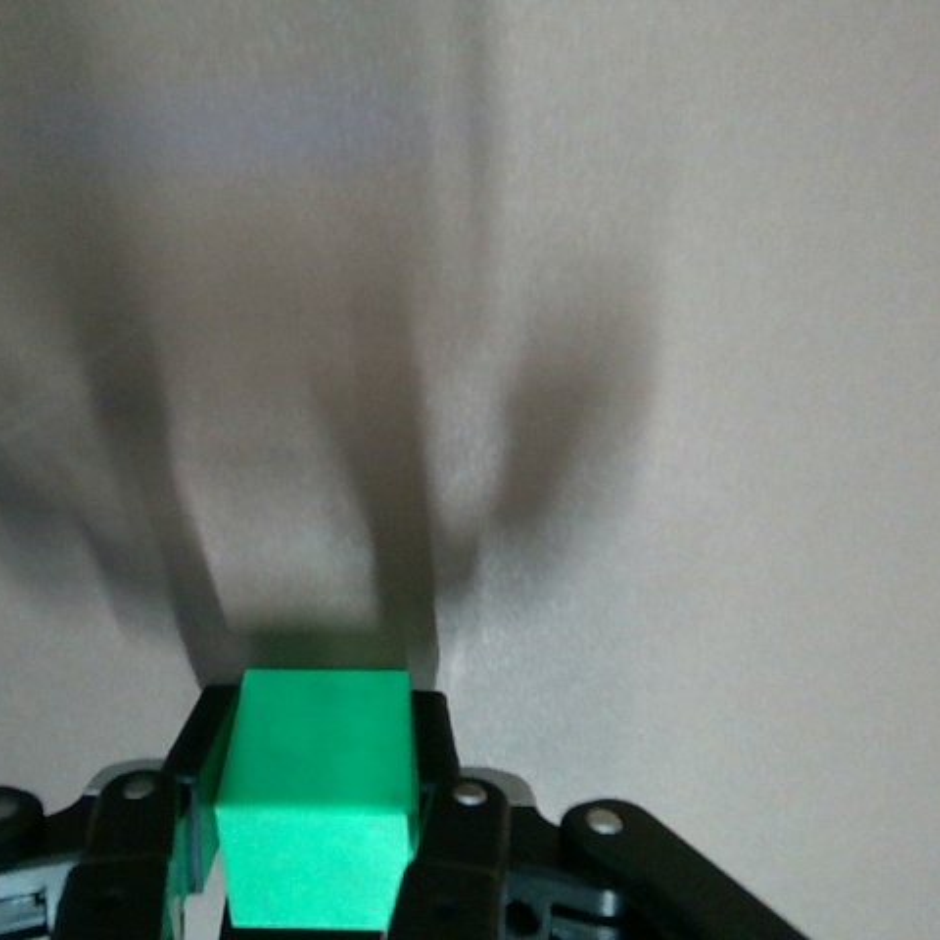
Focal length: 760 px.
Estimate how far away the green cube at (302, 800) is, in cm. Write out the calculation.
True span ≈ 3.2 cm
Edges: (218, 800), (416, 800)
Span in pixels = 416 − 218 = 198 px
Distance = focal length × true span / span in pixels = 760 × 3.2 / 198 = 12.3 cm
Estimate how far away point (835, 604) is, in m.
0.142
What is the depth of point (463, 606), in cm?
14.8
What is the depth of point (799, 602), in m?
0.142
